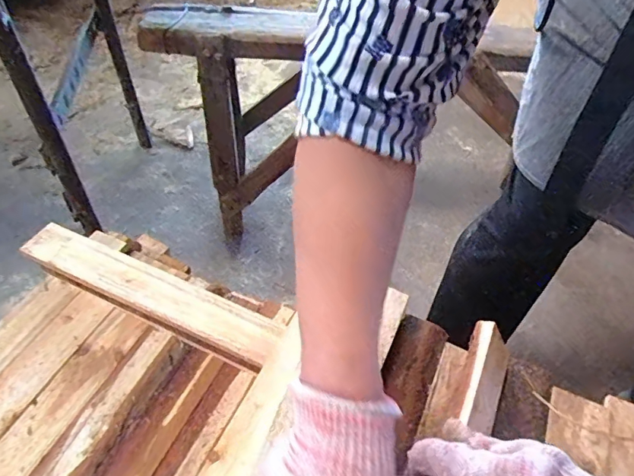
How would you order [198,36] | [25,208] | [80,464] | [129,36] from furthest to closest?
[129,36] > [25,208] > [198,36] > [80,464]

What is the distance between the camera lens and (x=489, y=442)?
33.0cm

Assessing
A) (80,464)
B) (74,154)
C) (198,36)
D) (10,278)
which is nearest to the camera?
(80,464)

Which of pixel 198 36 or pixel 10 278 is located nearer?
pixel 198 36

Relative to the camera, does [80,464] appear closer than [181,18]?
Yes

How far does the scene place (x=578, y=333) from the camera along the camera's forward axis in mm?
960

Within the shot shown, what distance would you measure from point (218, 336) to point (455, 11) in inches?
15.19

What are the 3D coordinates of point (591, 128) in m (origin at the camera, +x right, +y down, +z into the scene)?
(0.253, -0.101, 0.420)

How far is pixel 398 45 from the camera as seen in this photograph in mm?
243

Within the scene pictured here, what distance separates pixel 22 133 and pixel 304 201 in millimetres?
1496

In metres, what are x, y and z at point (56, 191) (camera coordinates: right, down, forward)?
(-0.675, -0.119, 1.182)

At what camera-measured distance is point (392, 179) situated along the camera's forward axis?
289 mm

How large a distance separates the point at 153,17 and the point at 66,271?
558mm

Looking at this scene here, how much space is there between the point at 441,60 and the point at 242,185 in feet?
2.484

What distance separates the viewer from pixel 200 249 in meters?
1.077

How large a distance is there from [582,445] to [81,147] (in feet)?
4.546

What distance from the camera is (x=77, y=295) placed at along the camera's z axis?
558mm

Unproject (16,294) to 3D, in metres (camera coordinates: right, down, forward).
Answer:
(-0.615, 0.116, 0.932)

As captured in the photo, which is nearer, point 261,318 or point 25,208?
point 261,318

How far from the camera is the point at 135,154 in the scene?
1395mm

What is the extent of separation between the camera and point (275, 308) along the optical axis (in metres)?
0.559

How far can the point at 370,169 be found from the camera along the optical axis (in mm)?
280

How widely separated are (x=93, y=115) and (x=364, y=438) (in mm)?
1494
